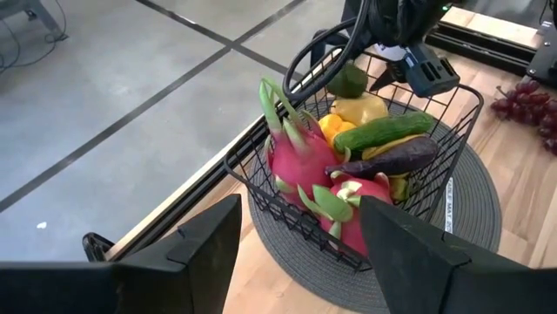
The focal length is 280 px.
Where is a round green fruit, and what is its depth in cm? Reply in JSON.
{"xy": [349, 80], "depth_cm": 41.9}
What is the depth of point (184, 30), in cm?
225.0
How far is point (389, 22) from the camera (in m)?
0.295
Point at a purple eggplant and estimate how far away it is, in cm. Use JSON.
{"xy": [392, 159], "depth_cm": 34.7}
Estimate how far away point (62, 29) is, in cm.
238.4
